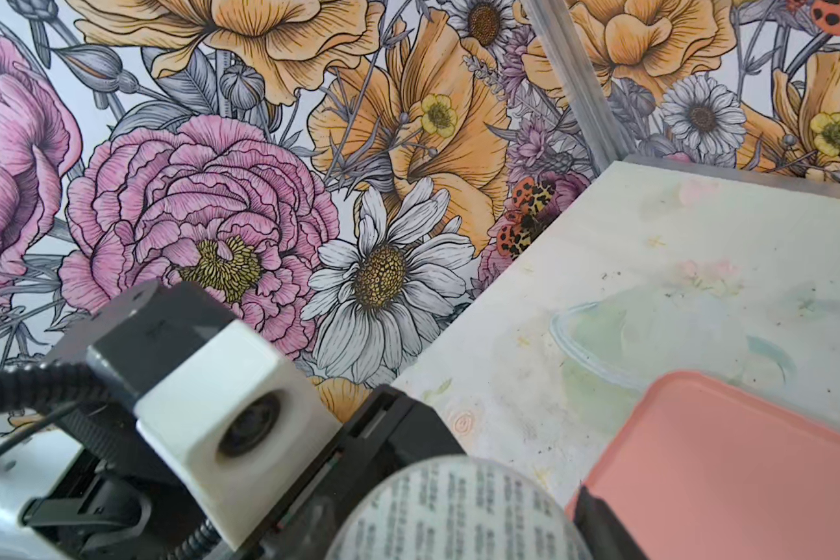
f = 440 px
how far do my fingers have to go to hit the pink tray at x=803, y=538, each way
24.7 centimetres right / 21.5 centimetres down / 14.0 centimetres forward
